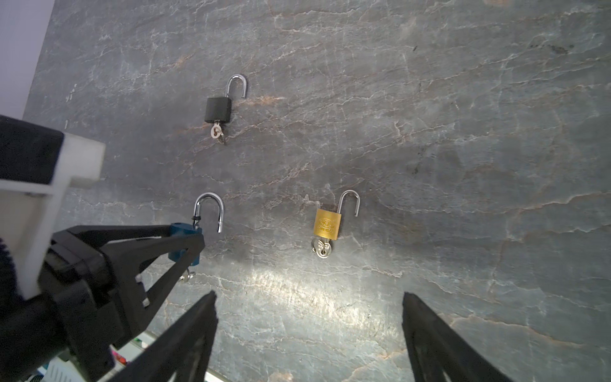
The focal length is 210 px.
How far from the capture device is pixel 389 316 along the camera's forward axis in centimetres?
19.1

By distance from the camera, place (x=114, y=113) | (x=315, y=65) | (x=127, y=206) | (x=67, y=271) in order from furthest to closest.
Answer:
(x=114, y=113) → (x=127, y=206) → (x=315, y=65) → (x=67, y=271)

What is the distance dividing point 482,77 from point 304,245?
0.723ft

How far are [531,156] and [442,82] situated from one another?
9.1 cm

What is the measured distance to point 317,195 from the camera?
22.5 centimetres

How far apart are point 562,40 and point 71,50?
0.722m

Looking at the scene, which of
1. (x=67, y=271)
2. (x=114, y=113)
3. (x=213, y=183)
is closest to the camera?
(x=67, y=271)

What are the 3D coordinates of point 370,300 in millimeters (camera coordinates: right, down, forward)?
(56, 101, 198)

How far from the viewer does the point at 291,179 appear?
9.31 inches

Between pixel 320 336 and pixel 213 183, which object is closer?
pixel 320 336

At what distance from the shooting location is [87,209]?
34.1cm

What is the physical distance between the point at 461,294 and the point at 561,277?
6.8 centimetres

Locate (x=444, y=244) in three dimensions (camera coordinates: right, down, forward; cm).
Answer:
(11.6, 4.9, 18.5)

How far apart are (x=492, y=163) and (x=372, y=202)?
10.2 centimetres

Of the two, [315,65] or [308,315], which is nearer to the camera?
[308,315]

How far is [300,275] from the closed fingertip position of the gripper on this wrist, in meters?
0.132

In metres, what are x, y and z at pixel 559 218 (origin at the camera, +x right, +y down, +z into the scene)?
(0.191, 0.025, 0.164)

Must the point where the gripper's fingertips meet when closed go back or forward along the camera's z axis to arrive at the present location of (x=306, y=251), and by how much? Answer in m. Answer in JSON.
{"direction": "forward", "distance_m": 0.127}

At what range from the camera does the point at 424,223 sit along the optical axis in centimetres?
19.1

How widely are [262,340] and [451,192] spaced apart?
0.231 m

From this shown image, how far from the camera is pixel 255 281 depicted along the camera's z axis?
9.27 inches

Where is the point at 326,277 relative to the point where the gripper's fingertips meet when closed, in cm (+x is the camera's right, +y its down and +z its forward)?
(1.8, 3.6, 11.8)

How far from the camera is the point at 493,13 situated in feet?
0.636

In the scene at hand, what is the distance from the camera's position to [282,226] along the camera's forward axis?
0.764ft

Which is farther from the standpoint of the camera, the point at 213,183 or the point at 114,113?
the point at 114,113

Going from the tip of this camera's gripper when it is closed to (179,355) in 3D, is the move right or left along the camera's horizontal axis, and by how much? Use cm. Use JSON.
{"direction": "left", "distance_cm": 4.5}

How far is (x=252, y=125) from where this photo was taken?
26.1 centimetres
